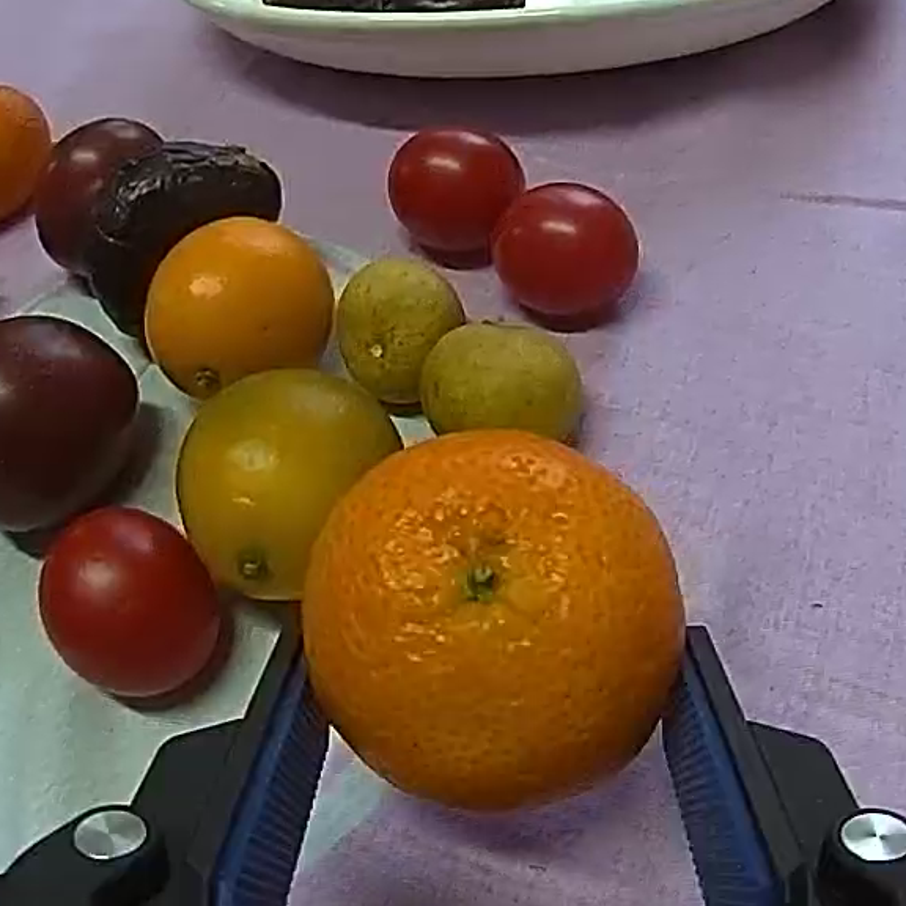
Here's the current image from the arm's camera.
If the two objects switched spots, which would shift right in the camera's view, the big orange at x=488, y=603 or the red tomato at x=129, y=603?
the red tomato
On the horizontal interval spanning the centers of the red tomato at x=129, y=603 and the big orange at x=488, y=603, which end, left or right, is the red tomato at x=129, y=603 at?
left
Suppose the dark wrinkled fruit at x=173, y=191 and the big orange at x=488, y=603 were shifted, keeping their distances from the camera, so it looked straight through both. Which would be at the back, the dark wrinkled fruit at x=173, y=191 or the big orange at x=488, y=603?
the dark wrinkled fruit
If you index the photo as a matrix with rows counted from the top, does the big orange at x=488, y=603 sit in a later row than the dark wrinkled fruit at x=173, y=191?
yes
Towing the big orange at x=488, y=603 and the dark wrinkled fruit at x=173, y=191 away from the lens together, is the dark wrinkled fruit at x=173, y=191 the trailing one?
no
If the image were displayed upside down on a monitor, which of the big orange at x=488, y=603 or the dark wrinkled fruit at x=173, y=191 would a viewer see further up the screen?
the big orange
